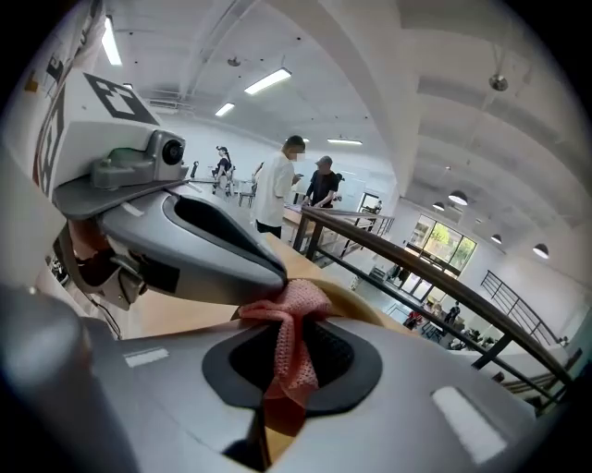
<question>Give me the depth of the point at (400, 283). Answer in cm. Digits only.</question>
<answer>681.7</answer>
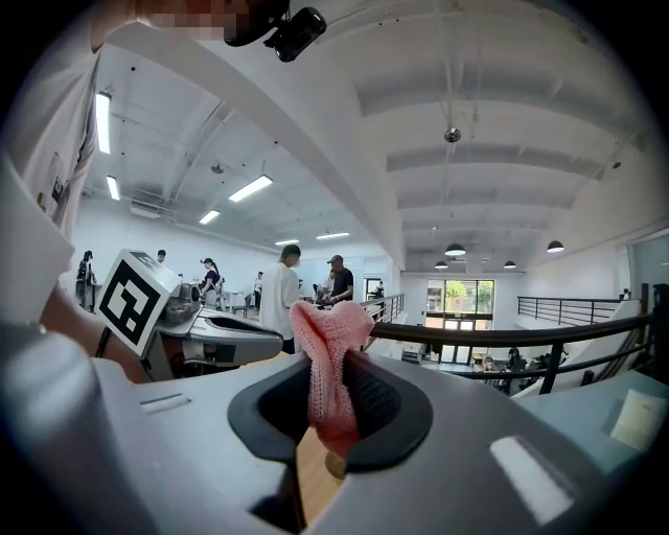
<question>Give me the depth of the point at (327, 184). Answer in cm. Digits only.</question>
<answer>143.0</answer>
